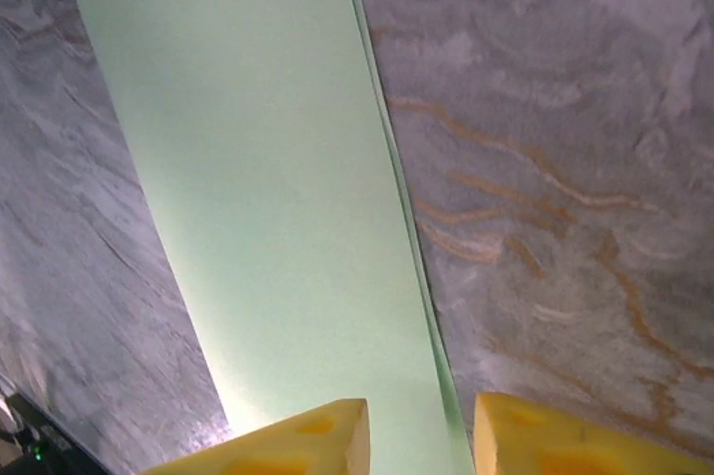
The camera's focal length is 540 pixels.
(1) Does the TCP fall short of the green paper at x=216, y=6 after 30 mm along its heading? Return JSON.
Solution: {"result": true}
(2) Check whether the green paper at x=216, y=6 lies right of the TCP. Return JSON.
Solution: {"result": false}
